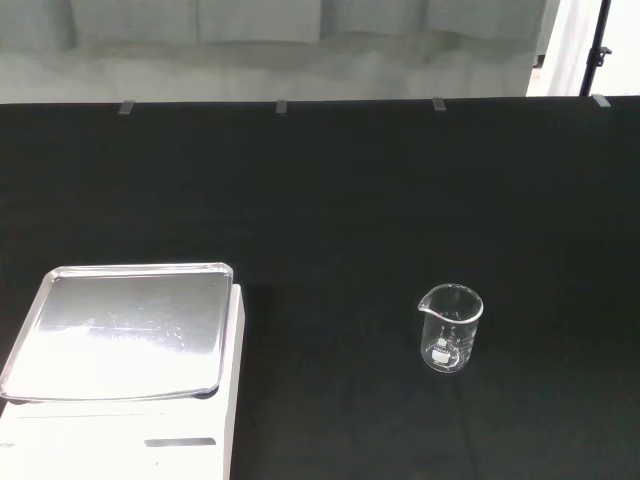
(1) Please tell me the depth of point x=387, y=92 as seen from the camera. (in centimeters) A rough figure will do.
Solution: 116 centimeters
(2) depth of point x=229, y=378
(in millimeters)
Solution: 545 millimeters
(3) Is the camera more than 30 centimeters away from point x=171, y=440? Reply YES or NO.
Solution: YES
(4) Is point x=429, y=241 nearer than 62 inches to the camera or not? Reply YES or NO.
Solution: YES
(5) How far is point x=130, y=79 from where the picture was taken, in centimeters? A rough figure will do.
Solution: 115 centimeters
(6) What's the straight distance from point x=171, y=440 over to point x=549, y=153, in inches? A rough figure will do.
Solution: 27 inches
